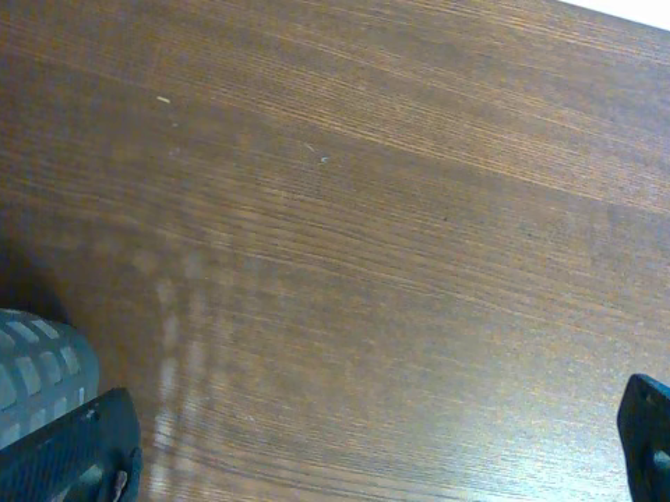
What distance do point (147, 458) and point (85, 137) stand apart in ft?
0.798

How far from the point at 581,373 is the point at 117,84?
1.377 feet

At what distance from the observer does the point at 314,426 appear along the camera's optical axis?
0.343 meters

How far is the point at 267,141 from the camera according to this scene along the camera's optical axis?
349 millimetres

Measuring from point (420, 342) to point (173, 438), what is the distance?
0.198 m

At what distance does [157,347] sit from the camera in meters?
0.346

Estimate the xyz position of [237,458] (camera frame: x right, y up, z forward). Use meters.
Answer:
(-0.072, -0.155, 0.343)

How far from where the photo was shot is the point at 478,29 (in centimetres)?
35.0

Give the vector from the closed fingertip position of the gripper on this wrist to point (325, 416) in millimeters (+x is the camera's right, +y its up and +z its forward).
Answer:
(-12, -91, 248)

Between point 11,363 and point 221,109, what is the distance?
0.212 m

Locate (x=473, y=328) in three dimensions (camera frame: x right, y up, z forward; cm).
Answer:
(10.8, -6.0, 34.3)

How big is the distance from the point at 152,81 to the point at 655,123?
39.7 centimetres

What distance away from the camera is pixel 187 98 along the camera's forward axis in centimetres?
35.1

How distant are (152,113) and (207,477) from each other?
0.276 m

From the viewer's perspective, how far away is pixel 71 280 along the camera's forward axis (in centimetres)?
34.8

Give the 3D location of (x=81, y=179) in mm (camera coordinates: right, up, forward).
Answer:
(-188, 53, 350)

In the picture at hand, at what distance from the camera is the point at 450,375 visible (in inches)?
13.48

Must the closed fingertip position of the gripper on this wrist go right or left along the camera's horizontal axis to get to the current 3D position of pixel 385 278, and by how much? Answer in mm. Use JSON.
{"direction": "right", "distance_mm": 33}

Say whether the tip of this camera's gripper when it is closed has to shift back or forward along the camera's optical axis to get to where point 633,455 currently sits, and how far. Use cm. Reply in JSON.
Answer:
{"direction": "back", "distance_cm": 1.8}

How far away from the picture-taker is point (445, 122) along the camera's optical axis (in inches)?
13.71

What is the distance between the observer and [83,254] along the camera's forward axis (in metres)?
0.348

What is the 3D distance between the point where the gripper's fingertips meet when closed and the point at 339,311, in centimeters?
25.0
